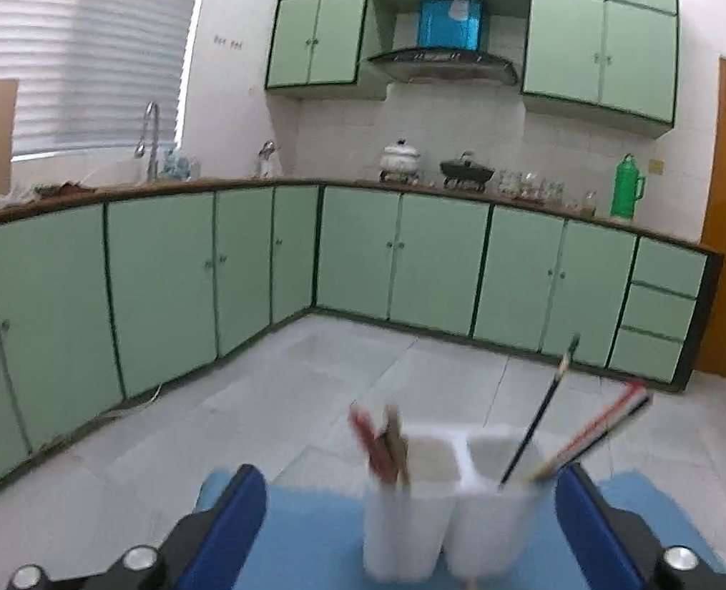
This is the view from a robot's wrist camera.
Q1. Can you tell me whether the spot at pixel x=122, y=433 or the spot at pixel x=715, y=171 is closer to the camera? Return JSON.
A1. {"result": "spot at pixel x=122, y=433"}

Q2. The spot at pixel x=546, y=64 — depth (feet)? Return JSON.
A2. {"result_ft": 6.1}

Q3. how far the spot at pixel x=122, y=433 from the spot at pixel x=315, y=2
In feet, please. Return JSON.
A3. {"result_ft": 8.4}

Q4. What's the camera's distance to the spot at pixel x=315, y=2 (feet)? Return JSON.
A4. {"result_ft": 7.6}

